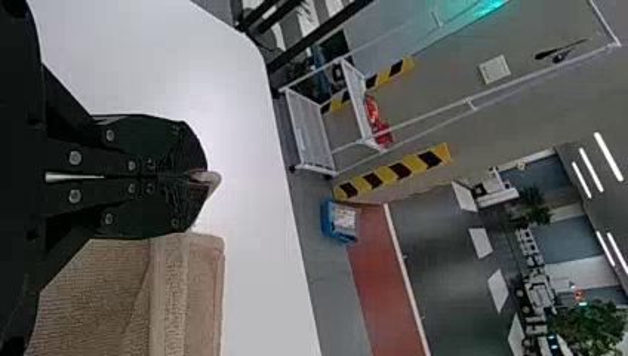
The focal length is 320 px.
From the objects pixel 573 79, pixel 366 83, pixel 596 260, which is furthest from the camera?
pixel 596 260

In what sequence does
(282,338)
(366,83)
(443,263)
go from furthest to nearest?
(443,263) > (366,83) > (282,338)

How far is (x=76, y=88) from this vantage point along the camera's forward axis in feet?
0.918

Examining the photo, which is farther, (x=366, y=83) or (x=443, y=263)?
(x=443, y=263)

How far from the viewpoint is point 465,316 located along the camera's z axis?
12.690 feet

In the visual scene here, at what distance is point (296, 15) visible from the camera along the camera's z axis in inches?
108.02

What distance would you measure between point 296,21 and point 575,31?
191.9cm

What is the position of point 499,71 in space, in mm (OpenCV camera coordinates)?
(989, -558, 1695)

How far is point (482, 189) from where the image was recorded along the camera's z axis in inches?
324.66

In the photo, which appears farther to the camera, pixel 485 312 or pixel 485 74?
pixel 485 312

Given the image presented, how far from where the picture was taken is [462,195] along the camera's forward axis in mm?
6713

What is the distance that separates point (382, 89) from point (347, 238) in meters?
0.987

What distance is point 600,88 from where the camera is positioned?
4.715 ft

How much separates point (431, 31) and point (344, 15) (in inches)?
19.80

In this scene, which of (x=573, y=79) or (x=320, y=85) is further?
(x=320, y=85)

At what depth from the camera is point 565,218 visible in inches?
488.74

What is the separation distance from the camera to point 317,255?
1.864 meters

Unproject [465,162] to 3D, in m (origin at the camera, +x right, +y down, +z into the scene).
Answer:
(0.953, -0.089, 2.009)

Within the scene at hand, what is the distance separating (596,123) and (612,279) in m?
13.791

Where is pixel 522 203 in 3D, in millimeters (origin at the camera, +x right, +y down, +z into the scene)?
(8457, 1111, 12943)

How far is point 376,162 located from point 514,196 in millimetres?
7410

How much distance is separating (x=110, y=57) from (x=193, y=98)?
9.1 centimetres

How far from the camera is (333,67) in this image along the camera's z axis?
238.0cm
